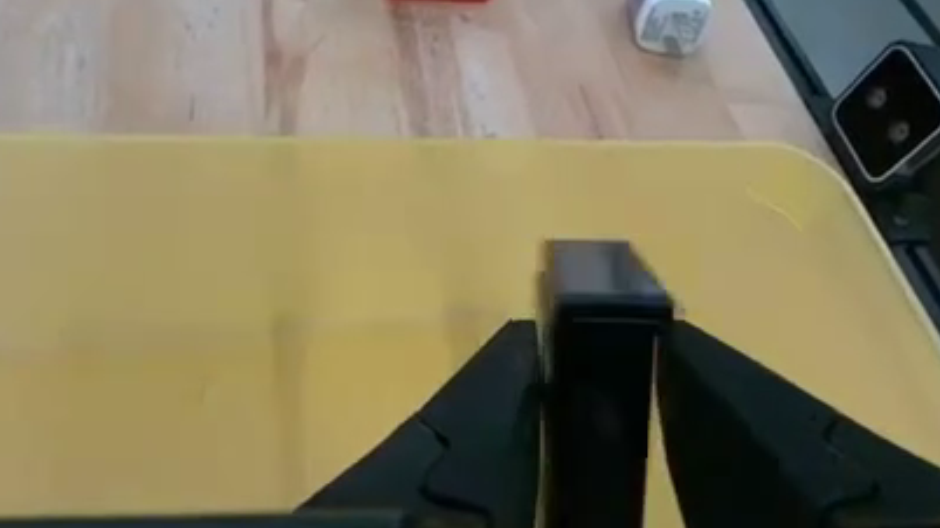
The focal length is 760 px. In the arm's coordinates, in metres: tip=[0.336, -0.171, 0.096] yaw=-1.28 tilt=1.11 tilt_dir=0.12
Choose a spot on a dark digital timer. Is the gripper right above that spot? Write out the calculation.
Dark digital timer: at (602, 346)
Spot straight below the gripper: (593, 345)
Gap right in the picture ≈ -0.004 m
Gap up in the picture ≈ -0.008 m
Picture right, in the arm's axes = (cos(yaw), sin(yaw)) = (cos(-1.28), sin(-1.28)) = (0.287, -0.958)
Picture up, in the arm's axes = (-sin(yaw), cos(yaw)) = (0.958, 0.287)
Move = gap right × picture right + gap up × picture up = -0.004 × (0.287, -0.958) + (-0.008) × (0.958, 0.287) = (-0.009, 0.002) m
Goal = tip + move = (0.336, -0.171) + (-0.009, 0.002) = (0.327, -0.169) m
Length of the move = √((-0.009)² + 0.002²) = 0.009 m
Lined up (within 0.02 m)? 0.009 < 0.02, so yes
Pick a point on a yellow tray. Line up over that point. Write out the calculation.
Yellow tray: at (120, 300)
Spot straight below the gripper: (593, 345)
Gap right in the picture ≈ -0.084 m
Gap up in the picture ≈ 0.044 m
Picture right, in the arm's axes = (cos(yaw), sin(yaw)) = (cos(-1.28), sin(-1.28)) = (0.287, -0.958)
Picture up, in the arm's axes = (-sin(yaw), cos(yaw)) = (0.958, 0.287)
Move = gap right × picture right + gap up × picture up = -0.084 × (0.287, -0.958) + 0.044 × (0.958, 0.287) = (0.018, 0.093) m
Goal = tip + move = (0.336, -0.171) + (0.018, 0.093) = (0.354, -0.078) m
Length of the move = √(0.018² + 0.093²) = 0.095 m
Lined up already (within 0.02 m)? 0.095 ≥ 0.02, so no
